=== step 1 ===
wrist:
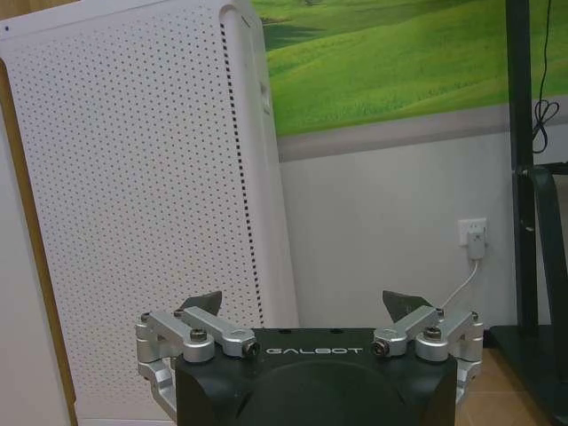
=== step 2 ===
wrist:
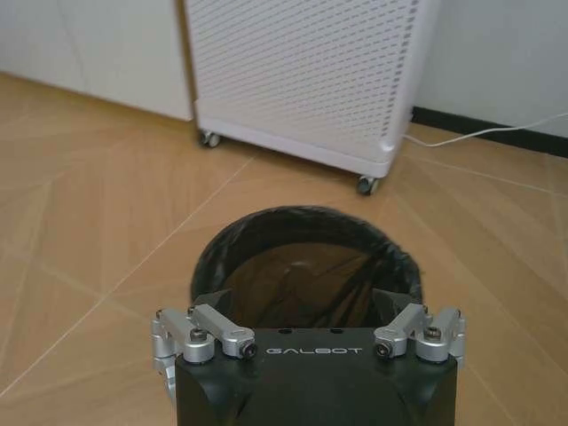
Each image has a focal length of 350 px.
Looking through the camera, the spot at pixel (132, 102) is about 1061 mm away.
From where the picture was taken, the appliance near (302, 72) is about 790 mm away.
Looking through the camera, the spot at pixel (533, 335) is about 610 mm away.
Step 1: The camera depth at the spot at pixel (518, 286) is 1010 mm.
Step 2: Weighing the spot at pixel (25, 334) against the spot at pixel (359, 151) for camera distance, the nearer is the spot at pixel (25, 334).
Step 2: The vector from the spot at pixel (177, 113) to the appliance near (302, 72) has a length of 419 mm.
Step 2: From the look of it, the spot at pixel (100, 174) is 929 mm from the camera.
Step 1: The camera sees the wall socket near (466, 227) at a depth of 1101 mm.
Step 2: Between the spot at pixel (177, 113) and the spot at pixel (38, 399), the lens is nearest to the spot at pixel (38, 399).
